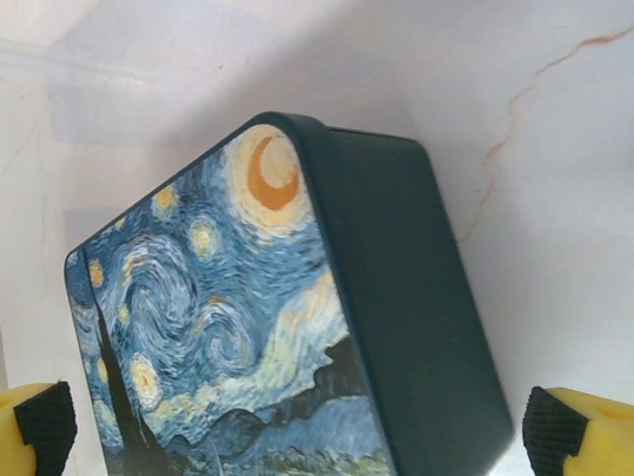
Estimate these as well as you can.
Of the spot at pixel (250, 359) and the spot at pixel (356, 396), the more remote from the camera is the spot at pixel (250, 359).
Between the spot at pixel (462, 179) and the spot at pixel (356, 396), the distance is 9.3 centimetres.
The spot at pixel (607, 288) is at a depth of 14.4 centimetres.
